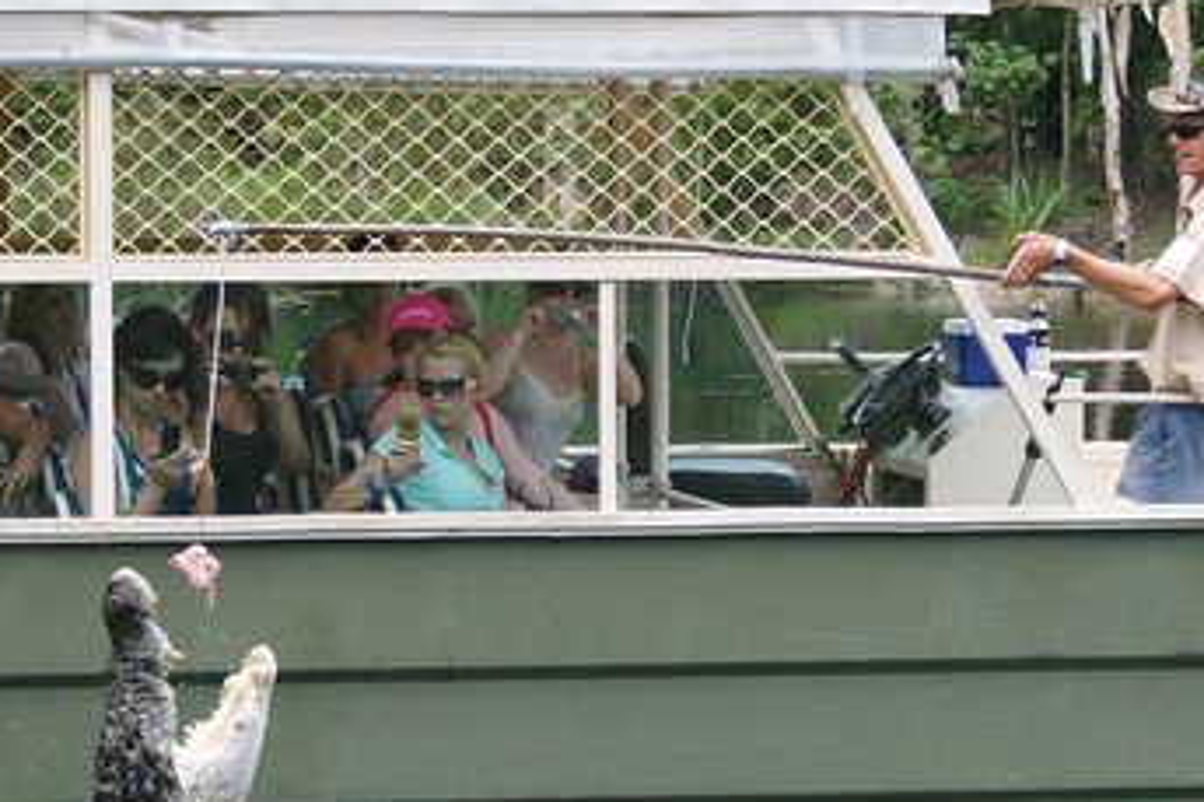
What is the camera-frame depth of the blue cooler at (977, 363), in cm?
1486.7
